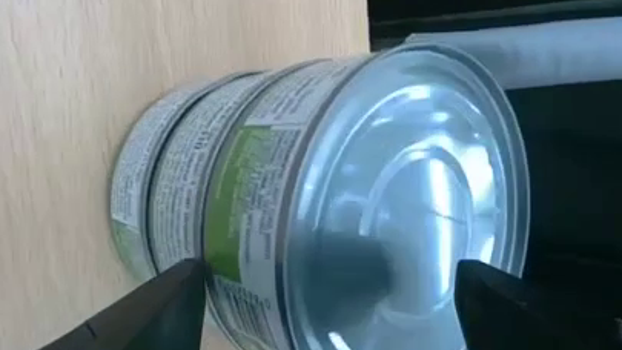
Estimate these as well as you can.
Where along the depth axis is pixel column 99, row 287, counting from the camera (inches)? 6.1 inches
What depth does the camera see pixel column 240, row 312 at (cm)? 10.1 centimetres
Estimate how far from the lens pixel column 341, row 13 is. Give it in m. 0.216 metres
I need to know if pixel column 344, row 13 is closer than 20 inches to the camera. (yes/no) Yes
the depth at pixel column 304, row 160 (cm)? 9.1 centimetres
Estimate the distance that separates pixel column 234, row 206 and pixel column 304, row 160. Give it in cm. 2.0 centimetres
